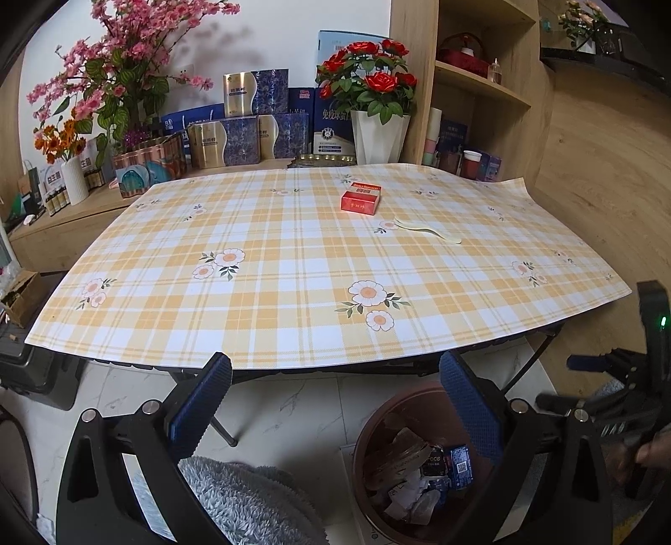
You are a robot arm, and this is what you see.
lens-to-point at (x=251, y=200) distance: 17.5 inches
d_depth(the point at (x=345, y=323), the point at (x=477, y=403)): 6.4 inches
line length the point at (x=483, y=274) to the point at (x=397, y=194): 10.8 inches
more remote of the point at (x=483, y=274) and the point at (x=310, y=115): The point at (x=310, y=115)
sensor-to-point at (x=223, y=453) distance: 19.9 inches
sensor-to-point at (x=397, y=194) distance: 20.1 inches
